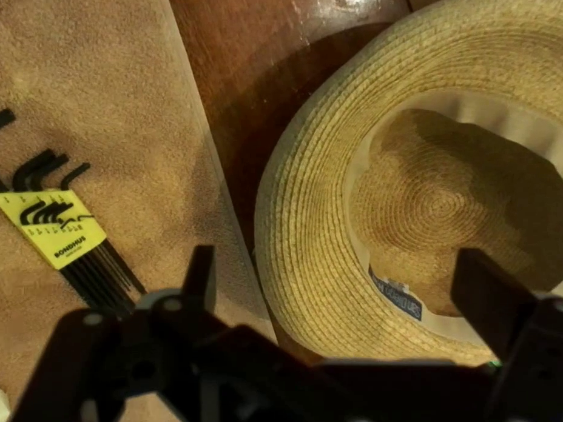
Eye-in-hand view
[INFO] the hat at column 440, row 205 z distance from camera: 409 millimeters.
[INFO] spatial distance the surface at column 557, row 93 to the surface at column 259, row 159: 217 millimeters.
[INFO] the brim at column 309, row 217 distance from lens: 293 millimeters.
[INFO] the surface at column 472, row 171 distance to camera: 402 millimeters.
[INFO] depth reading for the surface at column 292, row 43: 358 millimeters.
